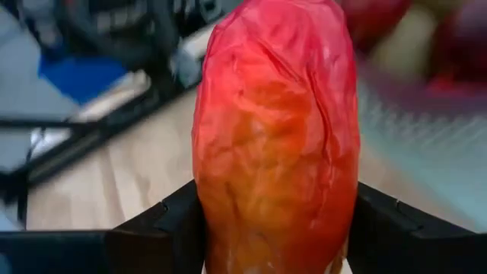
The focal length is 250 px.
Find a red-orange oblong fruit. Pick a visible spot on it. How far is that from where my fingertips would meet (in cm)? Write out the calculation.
Where the fingertips would meet: at (268, 179), depth ≈ 10.9 cm
Red-orange oblong fruit: at (276, 143), depth ≈ 6.5 cm
Ahead = object depth − fingertip depth = 6.5 − 10.9 = -4.4 cm
Right of the fingertips ≈ -0.2 cm
Down from the fingertips ≈ -1.7 cm
Straight-line distance = √(ahead² + right² + down²) = √((-4.4)² + (-0.2)² + (-1.7)²) = 4.7 cm
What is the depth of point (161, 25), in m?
0.336
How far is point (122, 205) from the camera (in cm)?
42.3
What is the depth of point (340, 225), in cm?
7.1
